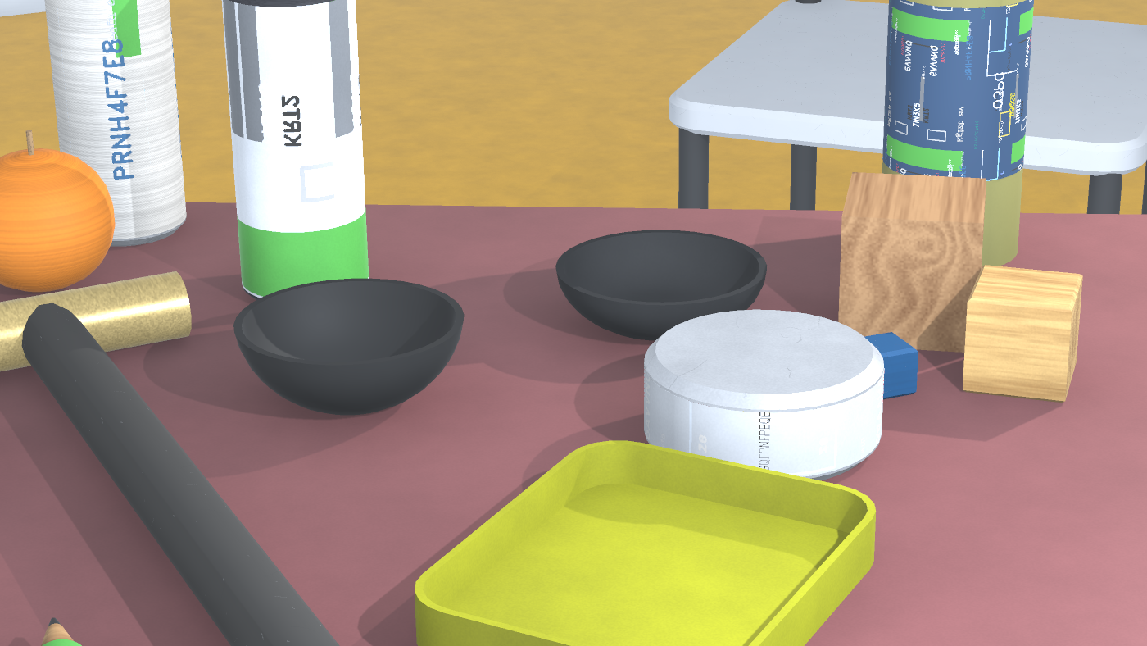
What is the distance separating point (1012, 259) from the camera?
3.286 ft

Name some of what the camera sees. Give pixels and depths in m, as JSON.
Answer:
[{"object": "bowl", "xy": [658, 279], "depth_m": 0.964}]

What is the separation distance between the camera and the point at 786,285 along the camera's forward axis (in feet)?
3.204

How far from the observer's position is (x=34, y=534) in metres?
0.774

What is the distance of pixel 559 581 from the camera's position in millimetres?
733

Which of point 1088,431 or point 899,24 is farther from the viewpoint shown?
point 899,24

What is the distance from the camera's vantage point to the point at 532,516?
76.2cm

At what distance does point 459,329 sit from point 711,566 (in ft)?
0.532

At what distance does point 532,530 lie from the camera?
30.10 inches

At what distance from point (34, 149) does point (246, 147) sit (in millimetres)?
103

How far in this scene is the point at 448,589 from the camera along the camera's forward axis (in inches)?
28.31

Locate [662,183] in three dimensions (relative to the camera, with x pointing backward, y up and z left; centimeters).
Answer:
(-334.6, 20.1, -12.8)

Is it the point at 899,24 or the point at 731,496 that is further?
the point at 899,24

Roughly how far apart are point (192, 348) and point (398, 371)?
124mm

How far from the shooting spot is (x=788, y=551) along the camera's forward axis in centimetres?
75.0

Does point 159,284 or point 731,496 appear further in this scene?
point 159,284

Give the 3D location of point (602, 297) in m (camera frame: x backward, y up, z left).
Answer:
(-0.899, 0.010, -0.011)

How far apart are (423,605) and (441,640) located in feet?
0.039
